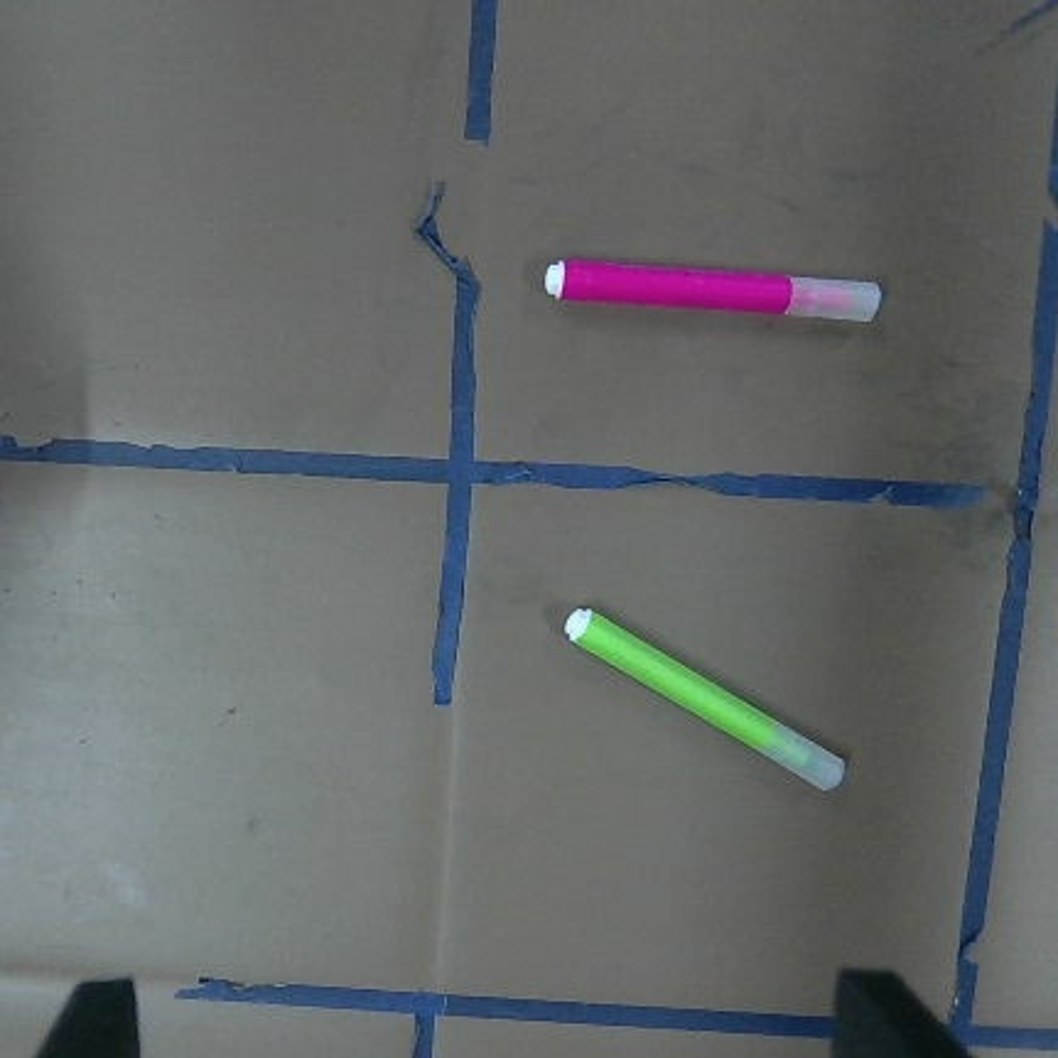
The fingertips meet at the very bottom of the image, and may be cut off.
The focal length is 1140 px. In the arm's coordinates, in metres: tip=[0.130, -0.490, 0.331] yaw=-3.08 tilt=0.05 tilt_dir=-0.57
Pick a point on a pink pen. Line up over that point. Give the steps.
Pink pen: at (578, 281)
Spot straight below the gripper: (454, 671)
Error right in the picture ≈ 0.052 m
Error up in the picture ≈ 0.162 m
Picture right, in the arm's axes = (cos(yaw), sin(yaw)) = (cos(-3.08), sin(-3.08)) = (-0.998, -0.062)
Picture up, in the arm's axes = (-sin(yaw), cos(yaw)) = (0.062, -0.998)
Move = error right * picture right + error up * picture up = 0.052 * (-0.998, -0.062) + 0.162 * (0.062, -0.998) = (-0.042, -0.165) m
Goal = tip + move = (0.130, -0.490) + (-0.042, -0.165) = (0.088, -0.655) m
Distance to move = sqrt((-0.042)^2 + (-0.165)^2) = 0.170 m
Lined up already (within 0.02 m)? 0.170 >= 0.02, so no
